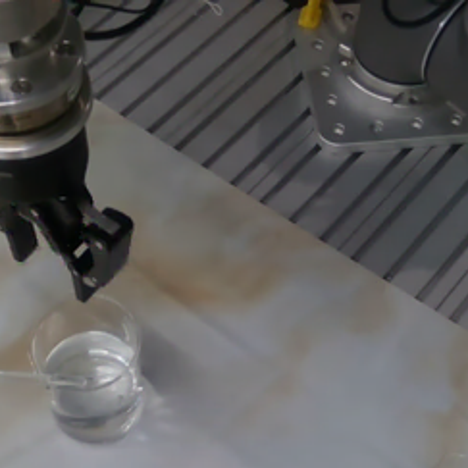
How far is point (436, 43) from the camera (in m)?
0.904
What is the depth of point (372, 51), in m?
0.977
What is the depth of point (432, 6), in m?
0.900
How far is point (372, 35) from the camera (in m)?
0.963
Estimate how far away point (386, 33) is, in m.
0.945
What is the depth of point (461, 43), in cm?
88.4
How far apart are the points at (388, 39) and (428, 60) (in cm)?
5.6
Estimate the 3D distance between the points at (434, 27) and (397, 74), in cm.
8.6
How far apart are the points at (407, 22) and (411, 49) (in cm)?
2.7
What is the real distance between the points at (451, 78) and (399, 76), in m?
0.088
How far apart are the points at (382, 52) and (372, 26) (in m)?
0.031
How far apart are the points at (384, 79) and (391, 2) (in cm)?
9.8
